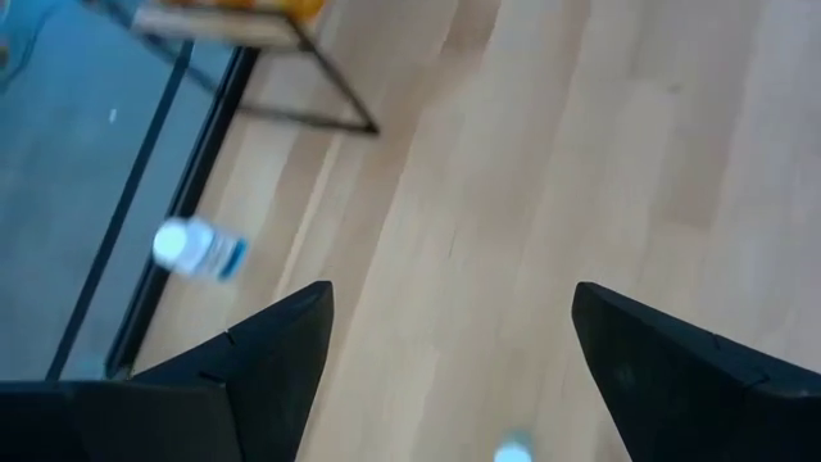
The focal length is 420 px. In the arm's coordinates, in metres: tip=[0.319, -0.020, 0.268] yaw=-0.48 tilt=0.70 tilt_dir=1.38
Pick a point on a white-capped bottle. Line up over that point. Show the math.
White-capped bottle: pixel (194, 248)
Spot straight below the gripper: (502, 351)
Error right in the image: about -0.282 m
Error up in the image: about 0.096 m
Image right, in the arm's axes = (cos(yaw), sin(yaw)) = (cos(-0.48), sin(-0.48)) = (0.887, -0.462)
Image up, in the arm's axes = (-sin(yaw), cos(yaw)) = (0.462, 0.887)
Move = error right * image right + error up * image up = -0.282 * (0.887, -0.462) + 0.096 * (0.462, 0.887) = (-0.206, 0.215) m
New position = tip + move = (0.319, -0.020) + (-0.206, 0.215) = (0.113, 0.195) m
Length of the move = sqrt((-0.206)^2 + 0.215^2) = 0.298 m
Lined up before moving (within 0.02 m)? 0.298 >= 0.02, so no
